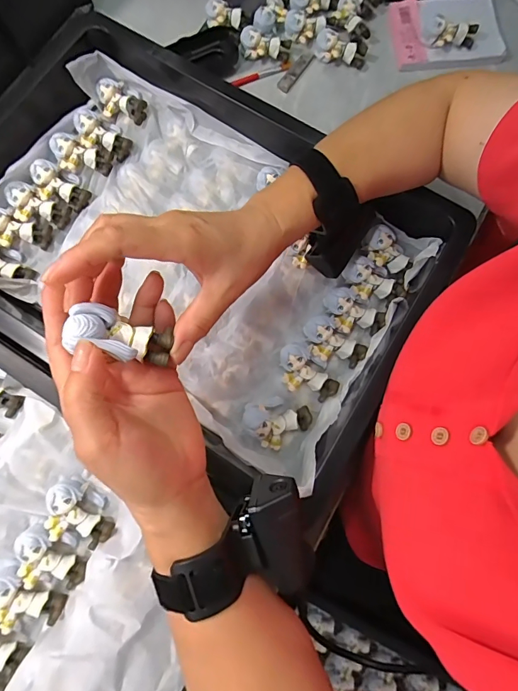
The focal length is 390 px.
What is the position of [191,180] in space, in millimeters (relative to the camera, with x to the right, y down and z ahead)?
(-75, -184, 426)

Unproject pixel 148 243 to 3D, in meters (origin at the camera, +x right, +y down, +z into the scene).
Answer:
(-0.064, -0.060, 0.227)

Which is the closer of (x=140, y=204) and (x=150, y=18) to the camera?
(x=140, y=204)

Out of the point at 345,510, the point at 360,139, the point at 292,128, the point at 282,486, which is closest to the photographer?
the point at 282,486

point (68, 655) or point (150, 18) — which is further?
point (150, 18)

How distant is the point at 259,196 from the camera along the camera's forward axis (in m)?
0.285

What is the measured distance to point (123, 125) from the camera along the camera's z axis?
0.435m

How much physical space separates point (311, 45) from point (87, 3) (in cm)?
28.4

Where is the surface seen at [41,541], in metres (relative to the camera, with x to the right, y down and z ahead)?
(-0.175, 0.157, 0.340)

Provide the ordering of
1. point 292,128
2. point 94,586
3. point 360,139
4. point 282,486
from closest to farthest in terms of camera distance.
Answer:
point 282,486 → point 360,139 → point 94,586 → point 292,128

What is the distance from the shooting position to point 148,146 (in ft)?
1.418

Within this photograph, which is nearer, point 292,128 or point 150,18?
point 292,128

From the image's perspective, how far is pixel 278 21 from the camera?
45.6cm

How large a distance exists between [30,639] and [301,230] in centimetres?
40.0

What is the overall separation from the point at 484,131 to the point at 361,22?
291 mm

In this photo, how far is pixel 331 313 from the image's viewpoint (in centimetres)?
38.8

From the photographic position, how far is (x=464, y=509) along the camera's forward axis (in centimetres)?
22.0

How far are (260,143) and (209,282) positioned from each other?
235 millimetres

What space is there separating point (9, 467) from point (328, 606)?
23.29 inches

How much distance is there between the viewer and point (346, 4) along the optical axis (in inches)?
17.31

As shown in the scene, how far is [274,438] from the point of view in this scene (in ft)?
1.190

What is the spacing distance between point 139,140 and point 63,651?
1.554 feet

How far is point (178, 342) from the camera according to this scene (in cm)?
25.4
